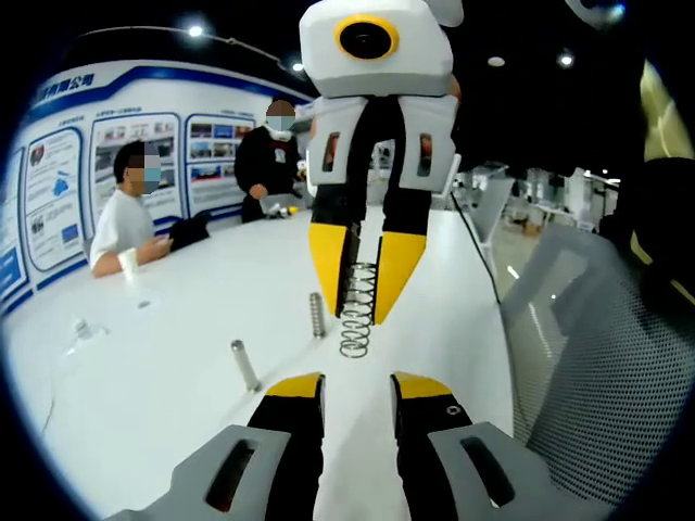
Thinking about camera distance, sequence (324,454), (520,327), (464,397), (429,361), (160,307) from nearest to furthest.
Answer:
1. (324,454)
2. (464,397)
3. (429,361)
4. (520,327)
5. (160,307)

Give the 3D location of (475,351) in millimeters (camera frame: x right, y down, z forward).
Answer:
(141, 98, 228)

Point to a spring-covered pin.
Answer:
[316, 315]

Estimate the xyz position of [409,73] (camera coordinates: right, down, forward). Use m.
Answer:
(0.027, -0.094, 0.080)

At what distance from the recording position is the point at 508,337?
0.836 ft

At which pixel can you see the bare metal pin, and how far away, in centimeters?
[247,366], 17.2 centimeters

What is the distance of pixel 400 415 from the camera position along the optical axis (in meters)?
0.070

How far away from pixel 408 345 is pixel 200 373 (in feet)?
0.798

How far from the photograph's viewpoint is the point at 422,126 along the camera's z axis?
0.099 metres

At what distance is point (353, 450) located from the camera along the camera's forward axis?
132 millimetres

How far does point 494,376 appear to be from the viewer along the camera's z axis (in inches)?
7.36

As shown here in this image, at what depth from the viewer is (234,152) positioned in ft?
6.805

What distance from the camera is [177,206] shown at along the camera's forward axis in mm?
1636

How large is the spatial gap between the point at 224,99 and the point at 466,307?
2.820m

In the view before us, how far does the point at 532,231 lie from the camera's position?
3268 mm

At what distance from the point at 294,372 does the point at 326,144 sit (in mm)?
207

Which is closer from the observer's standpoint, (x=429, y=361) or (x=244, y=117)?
(x=429, y=361)

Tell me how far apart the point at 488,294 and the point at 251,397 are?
38.4 centimetres

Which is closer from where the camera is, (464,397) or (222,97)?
(464,397)
